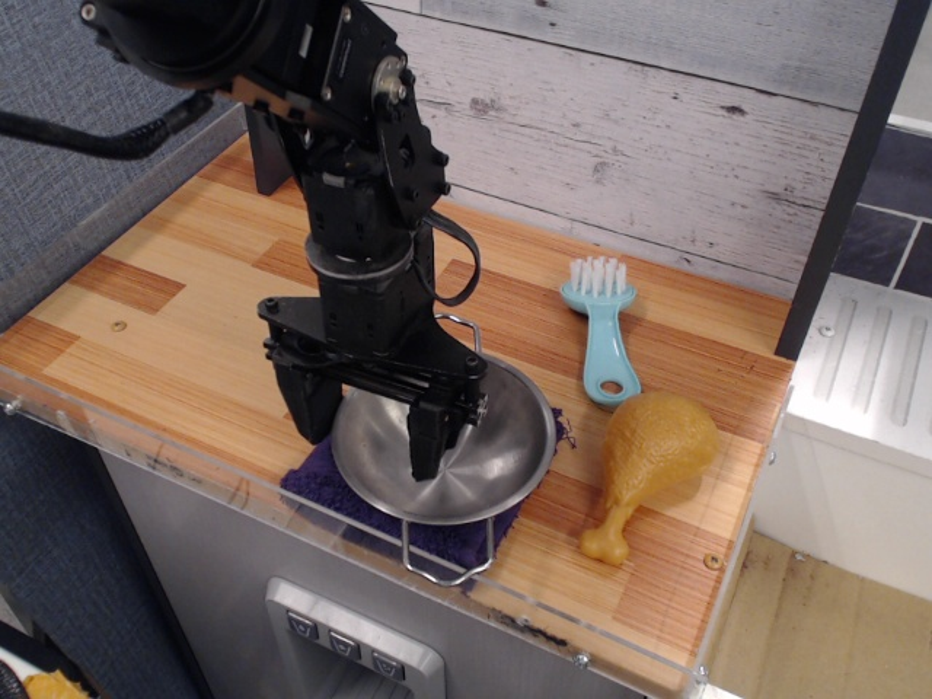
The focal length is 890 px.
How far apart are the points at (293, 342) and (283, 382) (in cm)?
1.8
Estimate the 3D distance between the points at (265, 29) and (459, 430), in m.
0.217
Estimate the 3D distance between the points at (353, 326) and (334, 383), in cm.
6.6
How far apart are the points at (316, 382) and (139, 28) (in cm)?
20.0
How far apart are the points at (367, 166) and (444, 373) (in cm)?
8.6
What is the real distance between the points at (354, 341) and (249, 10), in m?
0.164
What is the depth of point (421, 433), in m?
0.360
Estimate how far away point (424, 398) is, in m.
0.351
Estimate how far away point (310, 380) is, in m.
0.381
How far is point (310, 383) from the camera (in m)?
0.382
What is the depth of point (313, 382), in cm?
38.4
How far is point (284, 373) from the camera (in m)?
0.375
